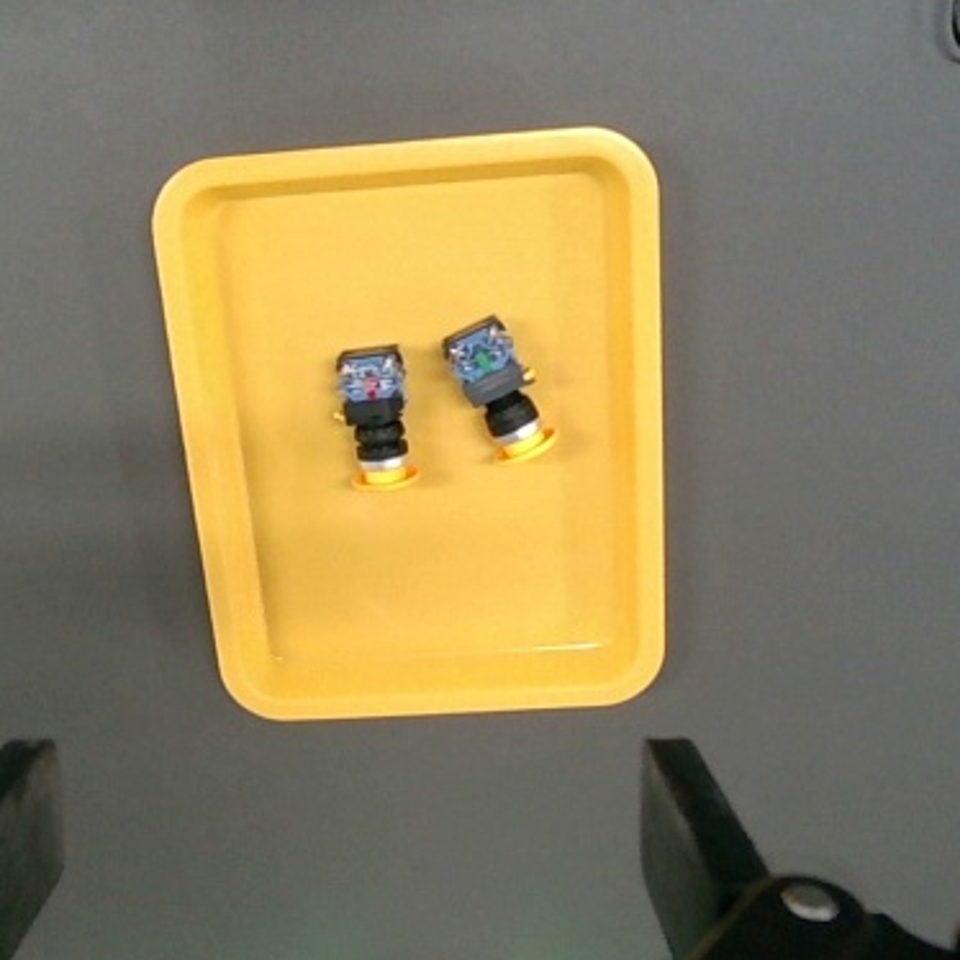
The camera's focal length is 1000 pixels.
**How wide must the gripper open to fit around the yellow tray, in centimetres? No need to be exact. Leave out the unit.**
26

